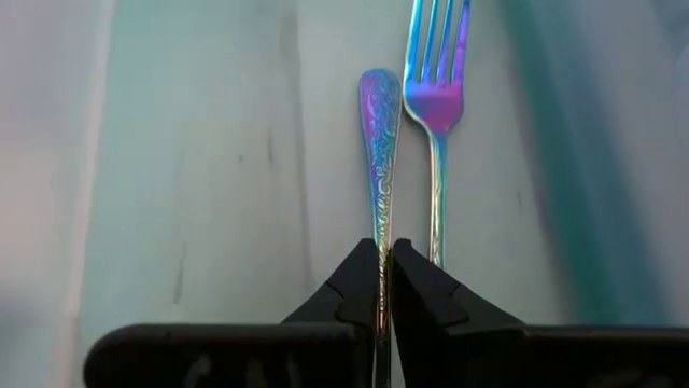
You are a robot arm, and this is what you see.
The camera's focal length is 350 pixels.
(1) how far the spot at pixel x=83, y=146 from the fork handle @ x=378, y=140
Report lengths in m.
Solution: That's roughly 0.111m.
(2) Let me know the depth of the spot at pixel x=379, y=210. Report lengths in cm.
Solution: 12.0cm.
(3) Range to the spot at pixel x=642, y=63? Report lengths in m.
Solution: Maybe 0.149m.
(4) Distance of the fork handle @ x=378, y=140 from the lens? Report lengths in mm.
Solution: That's 126mm.
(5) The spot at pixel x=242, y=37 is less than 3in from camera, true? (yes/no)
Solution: No
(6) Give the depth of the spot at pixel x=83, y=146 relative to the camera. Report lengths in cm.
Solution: Somewhere near 13.0cm.
